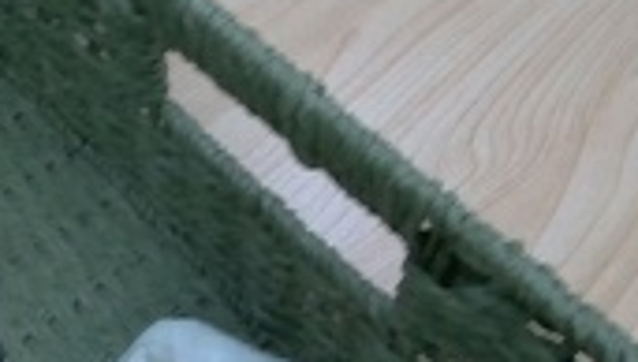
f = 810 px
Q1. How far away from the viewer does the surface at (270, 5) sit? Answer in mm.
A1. 351

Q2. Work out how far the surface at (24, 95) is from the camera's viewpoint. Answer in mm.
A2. 302

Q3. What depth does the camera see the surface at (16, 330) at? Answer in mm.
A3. 245

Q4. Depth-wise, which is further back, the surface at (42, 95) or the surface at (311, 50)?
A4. surface at (311, 50)

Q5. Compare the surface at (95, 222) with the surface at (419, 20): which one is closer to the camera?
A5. surface at (95, 222)

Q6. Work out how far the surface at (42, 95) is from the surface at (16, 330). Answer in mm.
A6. 87

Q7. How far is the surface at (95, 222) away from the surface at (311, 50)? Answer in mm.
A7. 118

